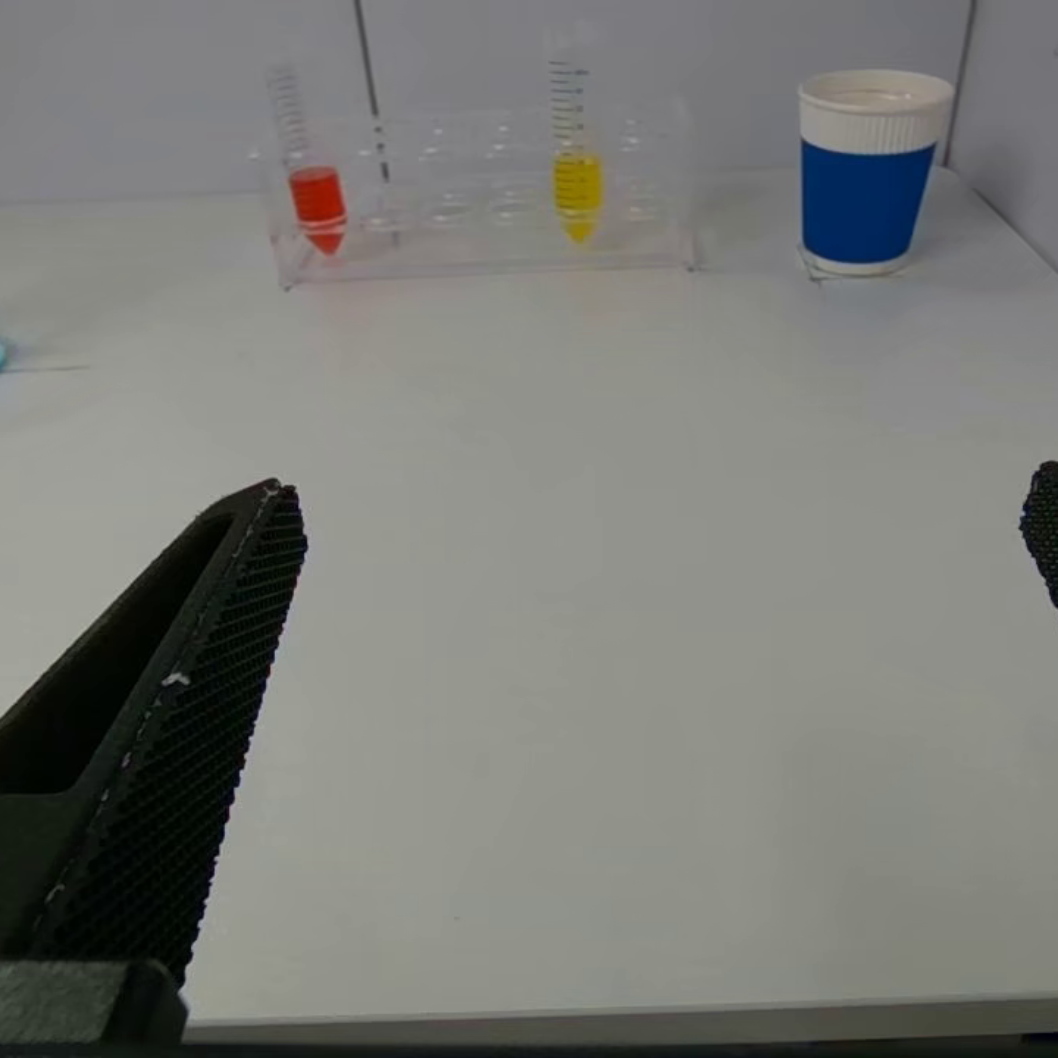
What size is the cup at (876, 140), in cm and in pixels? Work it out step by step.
Physical size ≈ 10.9 cm
Edge pixels: (876, 69), (876, 274)
Apparent size = 274 - 69 = 205 px
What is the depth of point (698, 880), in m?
0.238
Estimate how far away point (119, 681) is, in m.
0.093
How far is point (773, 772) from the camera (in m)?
0.263
